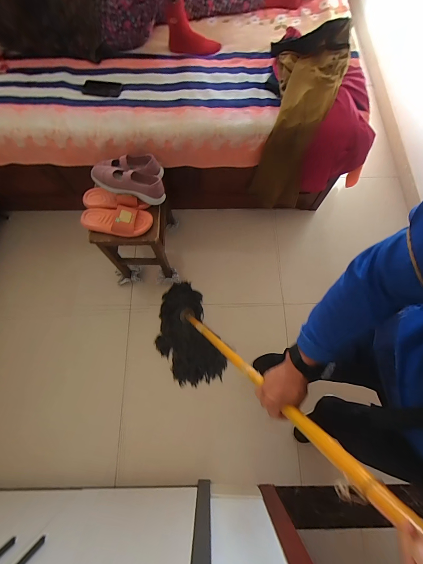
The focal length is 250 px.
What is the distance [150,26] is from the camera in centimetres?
110.6

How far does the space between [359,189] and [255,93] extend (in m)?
0.980

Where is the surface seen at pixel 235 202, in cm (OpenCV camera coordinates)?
(13.8, -45.0, 144.4)

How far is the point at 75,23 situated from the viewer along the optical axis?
1.007 meters

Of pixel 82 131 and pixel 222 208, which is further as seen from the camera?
pixel 222 208

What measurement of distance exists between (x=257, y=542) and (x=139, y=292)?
3.491 ft

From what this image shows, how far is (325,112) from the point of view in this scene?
94.5 centimetres

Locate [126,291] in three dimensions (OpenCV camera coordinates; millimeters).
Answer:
(-444, 50, 1335)

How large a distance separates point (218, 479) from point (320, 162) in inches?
55.52

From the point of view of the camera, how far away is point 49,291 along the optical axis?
4.138ft

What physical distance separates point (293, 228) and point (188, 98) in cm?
113.6

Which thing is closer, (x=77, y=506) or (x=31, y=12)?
(x=77, y=506)

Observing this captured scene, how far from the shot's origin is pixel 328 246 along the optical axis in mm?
1965

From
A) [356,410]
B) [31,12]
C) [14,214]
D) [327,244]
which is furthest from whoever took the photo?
[327,244]

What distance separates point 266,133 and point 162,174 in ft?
1.441

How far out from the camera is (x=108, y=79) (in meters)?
1.090

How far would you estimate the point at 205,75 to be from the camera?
1.064 meters

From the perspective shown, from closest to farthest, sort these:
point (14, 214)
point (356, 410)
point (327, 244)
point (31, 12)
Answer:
point (356, 410) → point (31, 12) → point (14, 214) → point (327, 244)

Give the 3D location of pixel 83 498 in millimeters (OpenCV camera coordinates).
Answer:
(-453, 767, 899)

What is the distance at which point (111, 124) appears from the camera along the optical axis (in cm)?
101.1

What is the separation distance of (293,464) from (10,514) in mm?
1040

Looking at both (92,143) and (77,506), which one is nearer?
(77,506)

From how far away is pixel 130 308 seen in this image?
136.3 cm
